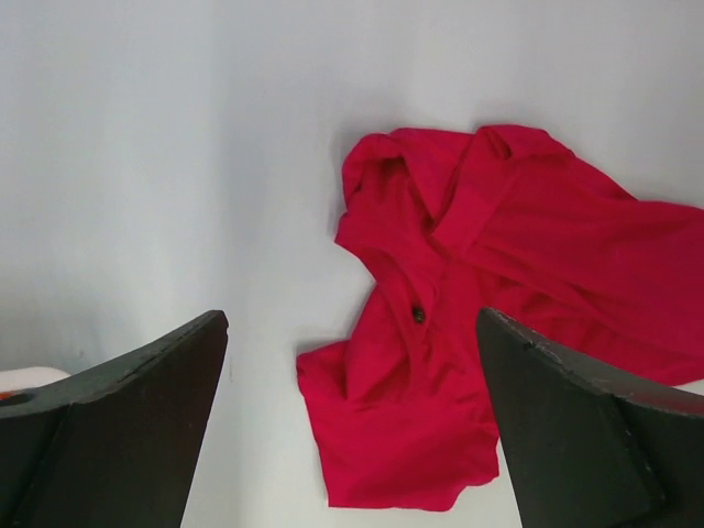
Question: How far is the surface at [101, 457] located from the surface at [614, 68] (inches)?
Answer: 19.2

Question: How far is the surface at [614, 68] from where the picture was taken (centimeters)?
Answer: 40.1

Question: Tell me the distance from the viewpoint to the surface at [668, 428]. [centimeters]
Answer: 5.9

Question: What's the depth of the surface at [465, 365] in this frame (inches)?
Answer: 16.1

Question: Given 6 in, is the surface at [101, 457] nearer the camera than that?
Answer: yes

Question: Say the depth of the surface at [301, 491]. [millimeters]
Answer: 420

